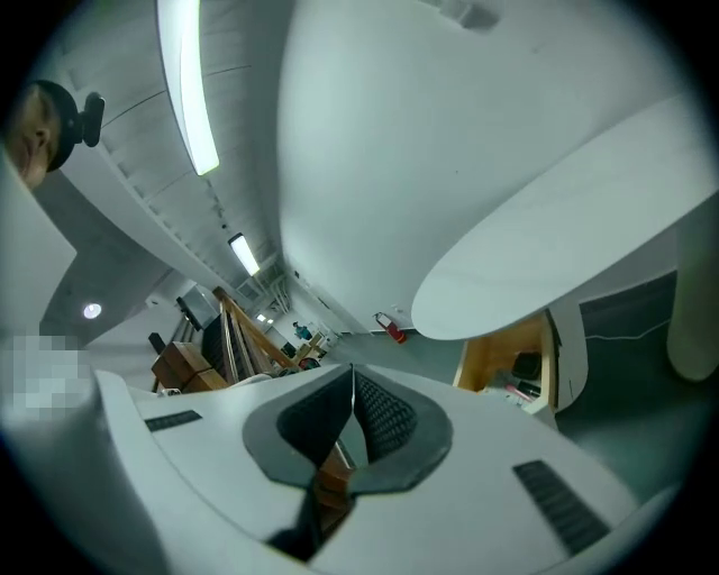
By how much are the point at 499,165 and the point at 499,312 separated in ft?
2.14

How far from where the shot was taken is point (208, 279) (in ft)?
6.64

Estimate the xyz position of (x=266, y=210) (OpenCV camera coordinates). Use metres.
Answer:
(-1.380, -1.084, 2.241)

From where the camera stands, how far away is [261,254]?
3.23 metres

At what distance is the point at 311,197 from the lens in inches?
55.25

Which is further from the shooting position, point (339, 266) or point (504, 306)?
point (339, 266)

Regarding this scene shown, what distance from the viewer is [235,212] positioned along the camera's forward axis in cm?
189.4

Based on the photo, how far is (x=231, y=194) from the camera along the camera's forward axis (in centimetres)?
162.8

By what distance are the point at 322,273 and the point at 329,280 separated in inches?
5.64

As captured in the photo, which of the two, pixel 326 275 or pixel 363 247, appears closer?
pixel 363 247

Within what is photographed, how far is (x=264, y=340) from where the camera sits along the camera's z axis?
232.9 centimetres

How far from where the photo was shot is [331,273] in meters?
2.26

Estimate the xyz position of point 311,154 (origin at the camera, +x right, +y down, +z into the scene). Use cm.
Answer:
(-34.8, -94.2, 104.3)

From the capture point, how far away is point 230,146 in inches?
44.73

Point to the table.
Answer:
(562, 225)

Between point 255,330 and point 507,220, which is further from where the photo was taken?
point 255,330

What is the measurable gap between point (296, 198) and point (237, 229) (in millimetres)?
1346

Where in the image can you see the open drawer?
(512, 366)

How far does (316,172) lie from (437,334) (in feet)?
4.42
